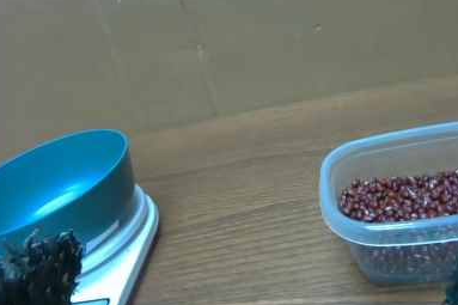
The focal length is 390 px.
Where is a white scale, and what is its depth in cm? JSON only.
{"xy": [118, 250], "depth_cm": 35.8}
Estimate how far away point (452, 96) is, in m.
0.524
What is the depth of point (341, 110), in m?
0.564
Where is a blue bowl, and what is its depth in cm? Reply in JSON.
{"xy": [60, 190], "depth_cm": 43.4}
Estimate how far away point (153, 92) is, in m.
0.648
